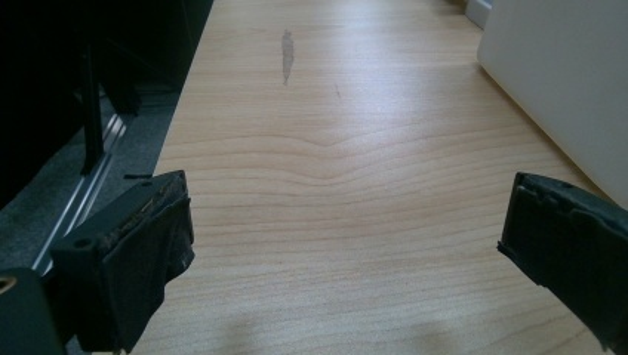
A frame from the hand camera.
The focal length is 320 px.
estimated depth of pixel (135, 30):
119.4 centimetres.
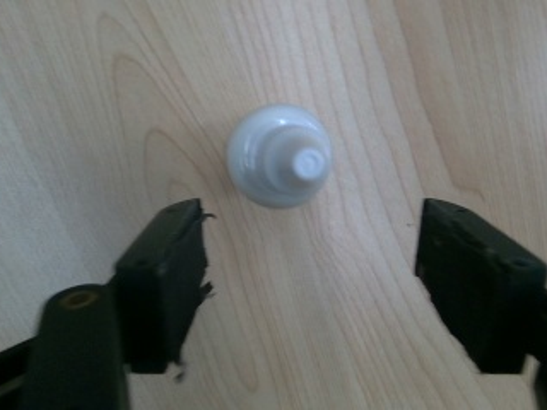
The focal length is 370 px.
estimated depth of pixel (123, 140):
14.6 centimetres.
